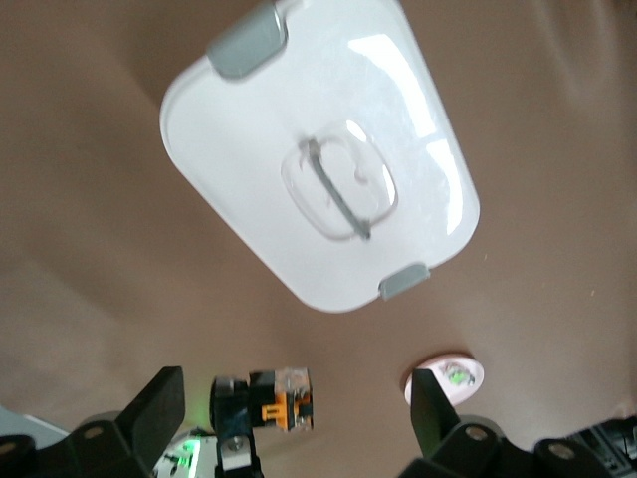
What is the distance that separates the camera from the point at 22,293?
58.1 cm

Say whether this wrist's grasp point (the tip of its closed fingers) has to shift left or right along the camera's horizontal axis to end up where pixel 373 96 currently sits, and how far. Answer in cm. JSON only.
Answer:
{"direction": "right", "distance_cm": 5.6}

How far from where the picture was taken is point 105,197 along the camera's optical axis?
20.30 inches

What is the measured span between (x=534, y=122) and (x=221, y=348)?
63.2 cm

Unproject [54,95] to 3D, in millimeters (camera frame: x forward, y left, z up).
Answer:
(438, 307, 170)

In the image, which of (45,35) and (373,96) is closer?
(373,96)

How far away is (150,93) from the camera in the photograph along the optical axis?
45.2cm

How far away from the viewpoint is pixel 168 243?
0.570 m

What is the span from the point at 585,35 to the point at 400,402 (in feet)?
2.546

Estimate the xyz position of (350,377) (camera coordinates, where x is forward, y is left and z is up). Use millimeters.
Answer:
(819, -62, -286)

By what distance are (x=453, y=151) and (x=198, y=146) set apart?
244mm

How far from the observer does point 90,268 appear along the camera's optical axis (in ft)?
1.883

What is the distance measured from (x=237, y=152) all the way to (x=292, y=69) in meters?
0.088

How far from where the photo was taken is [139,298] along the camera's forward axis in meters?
0.619

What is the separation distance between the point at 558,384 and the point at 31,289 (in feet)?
3.750

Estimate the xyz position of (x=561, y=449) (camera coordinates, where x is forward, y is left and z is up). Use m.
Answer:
(0.096, -0.060, -0.052)

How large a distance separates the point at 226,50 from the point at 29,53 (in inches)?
10.68

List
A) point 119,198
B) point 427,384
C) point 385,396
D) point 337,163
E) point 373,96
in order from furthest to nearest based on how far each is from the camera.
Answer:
1. point 385,396
2. point 119,198
3. point 337,163
4. point 373,96
5. point 427,384

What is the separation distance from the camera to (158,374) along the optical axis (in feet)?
0.462

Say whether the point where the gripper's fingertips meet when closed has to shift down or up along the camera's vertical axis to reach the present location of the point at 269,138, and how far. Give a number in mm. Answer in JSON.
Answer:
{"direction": "up", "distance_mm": 157}

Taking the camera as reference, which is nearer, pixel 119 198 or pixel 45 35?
pixel 45 35

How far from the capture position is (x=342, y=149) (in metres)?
0.366

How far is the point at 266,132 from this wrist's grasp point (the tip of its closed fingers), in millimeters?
246

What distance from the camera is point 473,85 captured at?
50.1cm

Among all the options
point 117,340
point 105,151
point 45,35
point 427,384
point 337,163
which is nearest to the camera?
point 427,384

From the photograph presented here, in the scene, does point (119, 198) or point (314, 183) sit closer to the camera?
point (314, 183)

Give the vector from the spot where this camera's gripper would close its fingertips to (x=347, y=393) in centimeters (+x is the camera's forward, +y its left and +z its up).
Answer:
(68.6, -6.8, -27.0)
